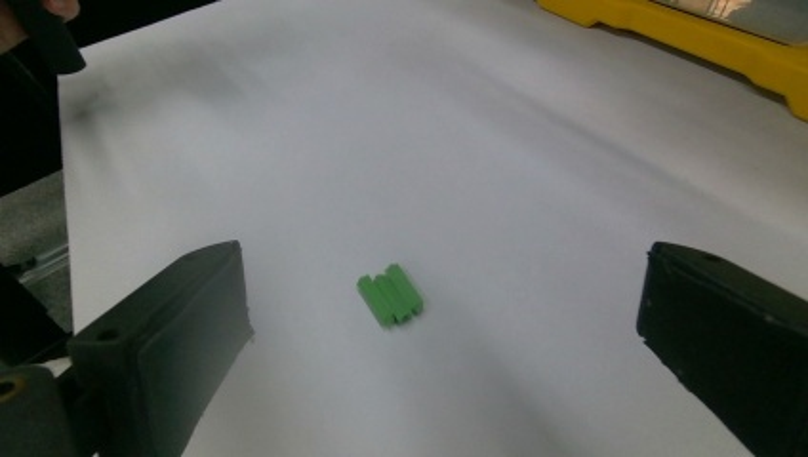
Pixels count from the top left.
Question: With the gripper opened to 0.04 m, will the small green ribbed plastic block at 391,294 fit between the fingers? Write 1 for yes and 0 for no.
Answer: 1

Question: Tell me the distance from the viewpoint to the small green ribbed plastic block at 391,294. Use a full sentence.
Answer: In camera coordinates, the small green ribbed plastic block at 391,294 has a depth of 0.185 m.

